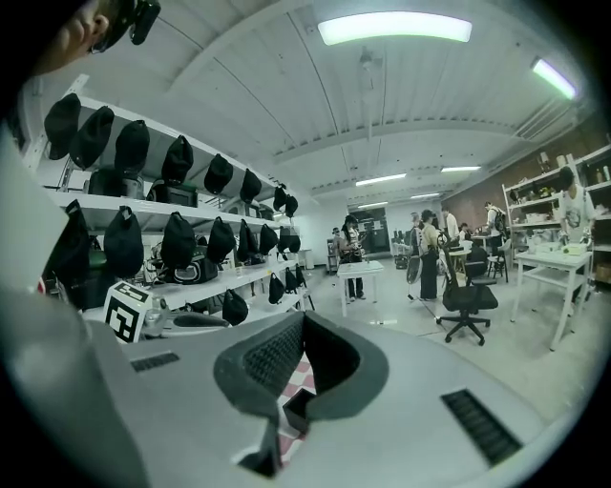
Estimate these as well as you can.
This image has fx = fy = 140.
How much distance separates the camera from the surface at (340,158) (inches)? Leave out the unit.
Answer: 106.9
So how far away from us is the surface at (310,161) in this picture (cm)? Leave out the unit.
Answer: 274.6
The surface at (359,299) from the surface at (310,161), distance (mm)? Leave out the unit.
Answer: 2930
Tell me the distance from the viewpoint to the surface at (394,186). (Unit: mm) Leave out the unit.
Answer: 3994
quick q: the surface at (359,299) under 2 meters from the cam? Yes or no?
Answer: No.
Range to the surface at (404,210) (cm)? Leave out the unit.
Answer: 417.2
